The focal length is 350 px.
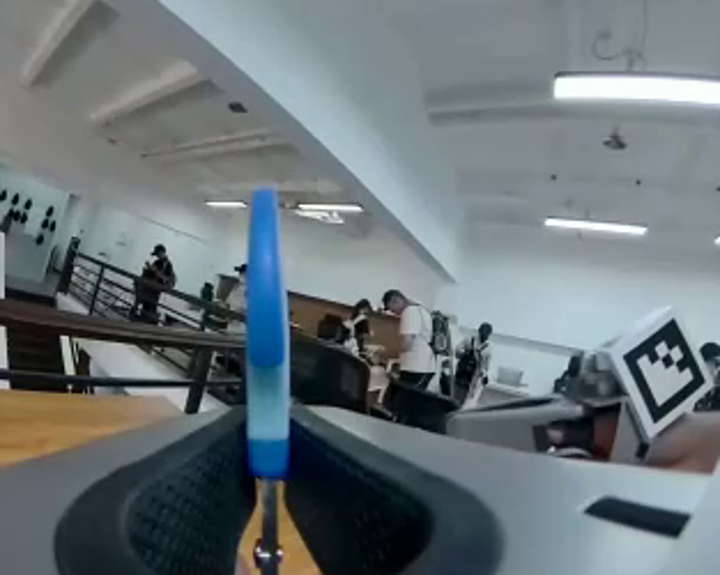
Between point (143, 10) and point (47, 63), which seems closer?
point (143, 10)

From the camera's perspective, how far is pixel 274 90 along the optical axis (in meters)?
1.554

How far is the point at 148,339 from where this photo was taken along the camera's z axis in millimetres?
1201

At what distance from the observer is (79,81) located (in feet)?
11.639

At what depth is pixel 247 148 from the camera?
502.3cm

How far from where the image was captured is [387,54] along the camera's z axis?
8.851 feet

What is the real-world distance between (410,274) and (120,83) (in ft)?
18.855

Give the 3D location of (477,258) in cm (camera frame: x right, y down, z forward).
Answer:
(208.4, -48.0, 623.8)

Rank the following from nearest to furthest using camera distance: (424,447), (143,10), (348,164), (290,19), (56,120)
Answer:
(424,447) → (143,10) → (290,19) → (348,164) → (56,120)

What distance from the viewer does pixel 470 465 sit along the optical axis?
0.249 feet

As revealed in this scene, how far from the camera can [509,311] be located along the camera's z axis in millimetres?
5952

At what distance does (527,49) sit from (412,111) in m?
1.249

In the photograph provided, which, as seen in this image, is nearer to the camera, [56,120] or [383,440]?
[383,440]

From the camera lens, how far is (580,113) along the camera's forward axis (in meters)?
3.225

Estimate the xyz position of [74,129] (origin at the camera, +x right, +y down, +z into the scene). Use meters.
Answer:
(-4.780, -2.679, 4.229)

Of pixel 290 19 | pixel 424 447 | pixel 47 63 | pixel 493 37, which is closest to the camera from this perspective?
pixel 424 447

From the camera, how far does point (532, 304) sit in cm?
585.8

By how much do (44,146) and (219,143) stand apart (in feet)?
10.113

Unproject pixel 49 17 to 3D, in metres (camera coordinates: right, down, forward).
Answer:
(-3.471, -3.190, 2.247)

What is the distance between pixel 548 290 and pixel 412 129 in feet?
12.792

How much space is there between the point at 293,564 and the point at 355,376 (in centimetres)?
53.2

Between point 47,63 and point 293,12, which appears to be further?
point 47,63

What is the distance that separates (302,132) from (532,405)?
77.09 inches
